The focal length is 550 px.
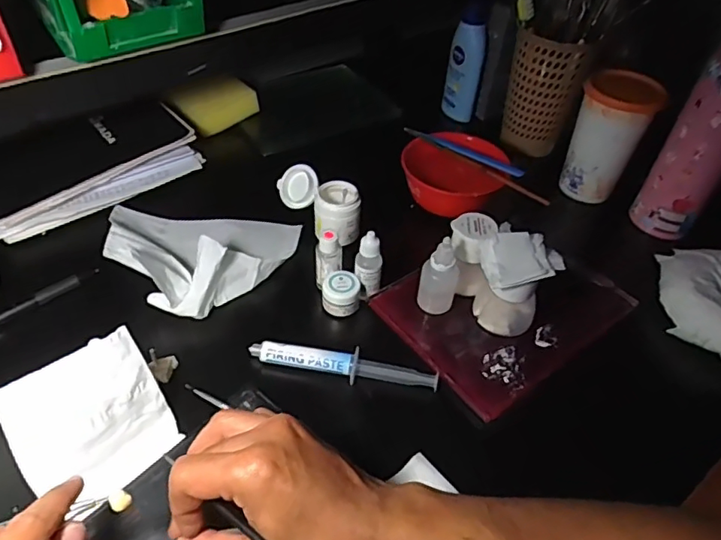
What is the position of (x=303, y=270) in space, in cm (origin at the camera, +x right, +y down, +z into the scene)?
(-5.5, 0.0, 52.4)

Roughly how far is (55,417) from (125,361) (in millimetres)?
53

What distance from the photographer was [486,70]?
68.6 cm

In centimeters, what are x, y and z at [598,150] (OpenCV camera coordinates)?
(24.4, -12.3, 56.9)

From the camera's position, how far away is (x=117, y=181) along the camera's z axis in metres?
0.562

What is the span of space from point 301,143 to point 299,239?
0.167 metres

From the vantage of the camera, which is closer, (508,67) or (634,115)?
(634,115)

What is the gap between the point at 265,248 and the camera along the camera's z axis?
53.4 cm

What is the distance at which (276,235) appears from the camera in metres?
0.546

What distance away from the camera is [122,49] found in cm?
40.3

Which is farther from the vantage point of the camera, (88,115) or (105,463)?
(88,115)

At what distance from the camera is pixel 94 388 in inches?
14.02

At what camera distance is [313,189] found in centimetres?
53.0

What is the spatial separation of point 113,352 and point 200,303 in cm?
11.0

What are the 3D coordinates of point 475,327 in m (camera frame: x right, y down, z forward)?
(0.099, 0.049, 0.474)

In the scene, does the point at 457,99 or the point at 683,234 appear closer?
the point at 683,234

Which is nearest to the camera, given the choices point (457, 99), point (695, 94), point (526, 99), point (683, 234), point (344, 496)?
point (344, 496)

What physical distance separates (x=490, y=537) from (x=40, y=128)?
0.609 metres

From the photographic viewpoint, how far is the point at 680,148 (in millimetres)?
521

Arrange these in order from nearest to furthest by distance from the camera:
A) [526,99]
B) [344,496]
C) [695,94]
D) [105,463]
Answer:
[344,496]
[105,463]
[695,94]
[526,99]

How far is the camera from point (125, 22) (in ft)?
1.290

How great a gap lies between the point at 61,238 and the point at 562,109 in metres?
0.553

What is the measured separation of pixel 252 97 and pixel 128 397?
16.64 inches
